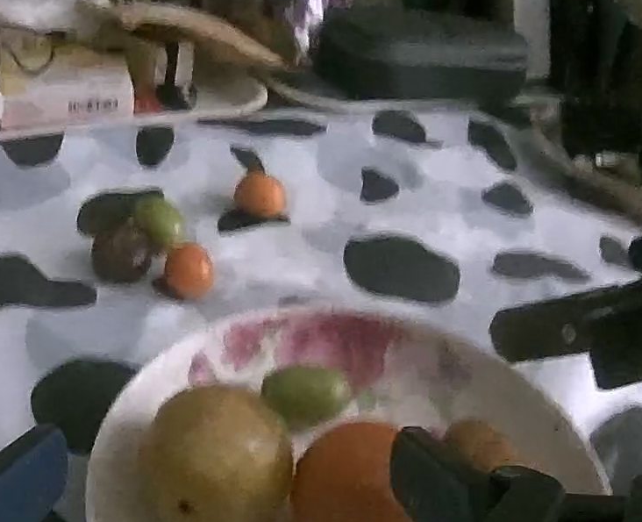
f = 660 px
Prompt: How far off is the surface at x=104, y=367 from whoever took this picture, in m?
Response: The surface at x=104, y=367 sits about 0.283 m away.

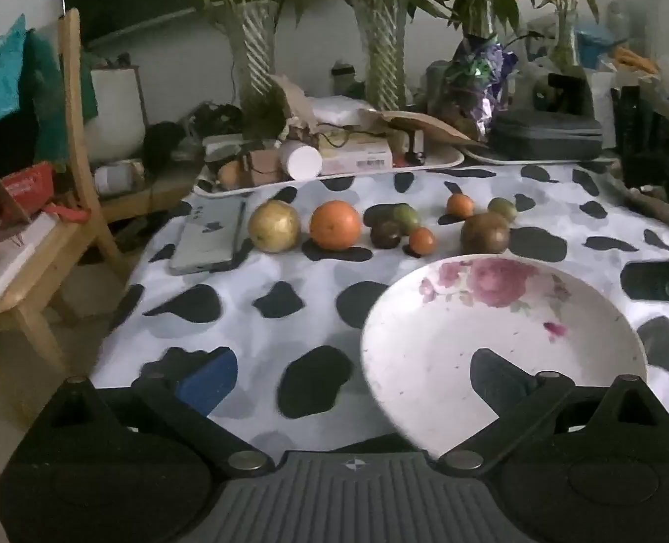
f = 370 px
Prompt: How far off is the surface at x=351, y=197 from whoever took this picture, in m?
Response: The surface at x=351, y=197 sits about 0.451 m away.

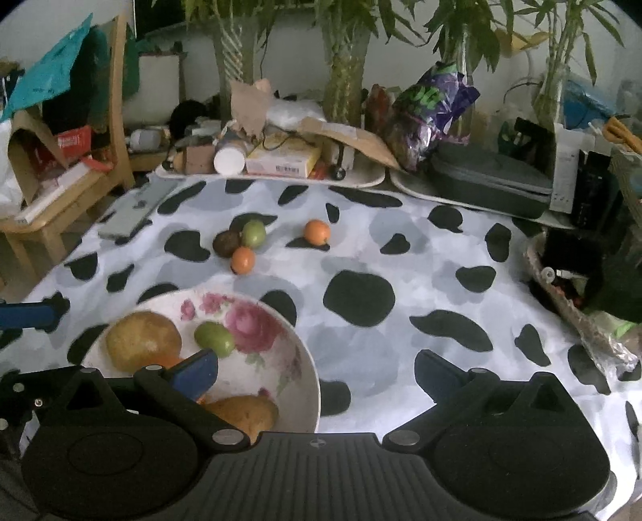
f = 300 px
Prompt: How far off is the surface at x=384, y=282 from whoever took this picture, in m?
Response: The surface at x=384, y=282 sits about 0.311 m away.

